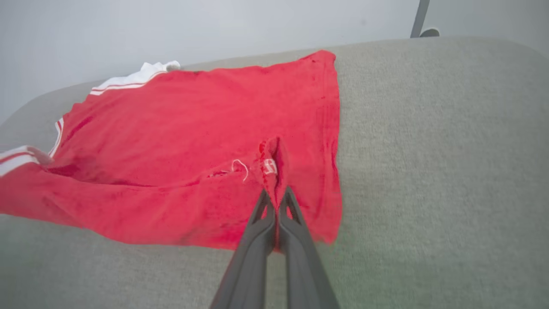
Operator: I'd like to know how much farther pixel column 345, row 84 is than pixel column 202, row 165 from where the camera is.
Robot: Something like 4.0 cm.
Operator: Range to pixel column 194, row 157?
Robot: Around 23.0 cm.
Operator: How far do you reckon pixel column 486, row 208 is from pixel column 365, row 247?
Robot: It comes to 10.1 cm.
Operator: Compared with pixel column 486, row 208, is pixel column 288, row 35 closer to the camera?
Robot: No
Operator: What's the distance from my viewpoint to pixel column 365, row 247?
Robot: The depth is 16.0 cm.
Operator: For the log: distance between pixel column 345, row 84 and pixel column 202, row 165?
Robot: I get 19.6 cm.
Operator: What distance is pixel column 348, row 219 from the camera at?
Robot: Approximately 17.2 cm.
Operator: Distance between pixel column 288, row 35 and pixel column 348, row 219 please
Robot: My estimate is 46.0 cm.
